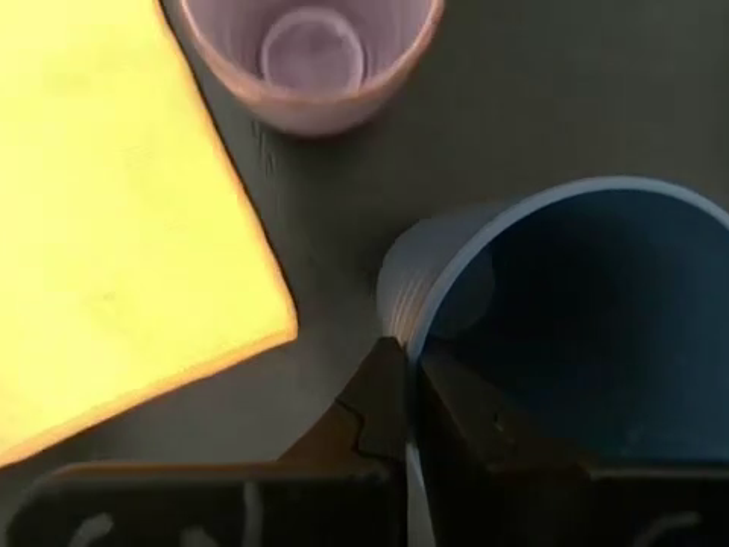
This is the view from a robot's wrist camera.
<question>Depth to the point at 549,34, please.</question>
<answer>259 millimetres</answer>
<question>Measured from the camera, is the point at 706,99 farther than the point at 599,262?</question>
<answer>yes</answer>
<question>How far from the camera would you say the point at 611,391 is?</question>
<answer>147 millimetres</answer>
